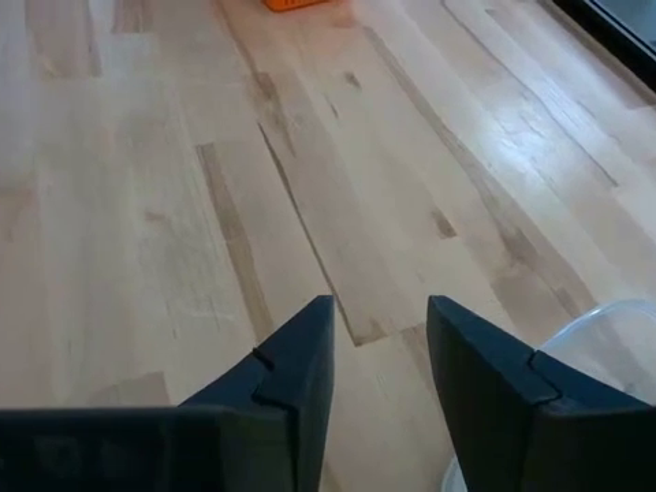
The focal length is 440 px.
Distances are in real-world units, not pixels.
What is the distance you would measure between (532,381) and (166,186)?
23.7 cm

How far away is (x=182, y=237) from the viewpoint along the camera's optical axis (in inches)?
9.57

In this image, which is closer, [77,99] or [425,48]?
[77,99]

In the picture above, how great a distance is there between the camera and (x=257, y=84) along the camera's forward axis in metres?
0.324

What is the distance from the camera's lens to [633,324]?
0.245 m

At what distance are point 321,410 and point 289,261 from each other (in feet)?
0.538

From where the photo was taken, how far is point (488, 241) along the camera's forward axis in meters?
0.267

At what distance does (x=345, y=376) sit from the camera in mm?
210

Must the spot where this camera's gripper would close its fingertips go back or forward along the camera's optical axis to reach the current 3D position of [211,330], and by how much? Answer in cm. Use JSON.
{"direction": "forward", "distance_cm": 10.7}

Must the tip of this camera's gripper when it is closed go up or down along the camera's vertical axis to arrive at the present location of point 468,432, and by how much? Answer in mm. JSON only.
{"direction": "down", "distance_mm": 18}

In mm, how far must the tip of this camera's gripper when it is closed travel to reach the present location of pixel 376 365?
114

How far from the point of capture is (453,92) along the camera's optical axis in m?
0.348

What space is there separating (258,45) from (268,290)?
0.708ft

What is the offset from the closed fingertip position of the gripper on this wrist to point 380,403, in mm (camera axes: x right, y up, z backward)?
(9, -54, -96)

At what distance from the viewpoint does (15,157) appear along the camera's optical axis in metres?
0.260

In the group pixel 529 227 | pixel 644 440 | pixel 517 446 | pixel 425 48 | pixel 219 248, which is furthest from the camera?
pixel 425 48

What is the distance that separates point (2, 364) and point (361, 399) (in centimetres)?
15.6

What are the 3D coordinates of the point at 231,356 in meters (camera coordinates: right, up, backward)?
(-0.045, -0.051, -0.210)

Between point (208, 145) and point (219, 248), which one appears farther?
point (208, 145)

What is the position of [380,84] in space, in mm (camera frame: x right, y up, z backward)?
(41, 125, -342)

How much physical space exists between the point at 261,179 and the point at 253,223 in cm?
3.3

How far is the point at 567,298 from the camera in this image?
0.250 metres

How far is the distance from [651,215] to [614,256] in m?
0.057

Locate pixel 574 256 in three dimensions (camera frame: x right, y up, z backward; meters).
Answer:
(0.153, -0.006, -0.268)

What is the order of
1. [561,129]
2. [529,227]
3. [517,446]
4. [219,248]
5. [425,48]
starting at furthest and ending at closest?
[425,48] > [561,129] > [529,227] > [219,248] > [517,446]

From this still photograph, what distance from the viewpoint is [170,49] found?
0.333 meters

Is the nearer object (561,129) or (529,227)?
(529,227)
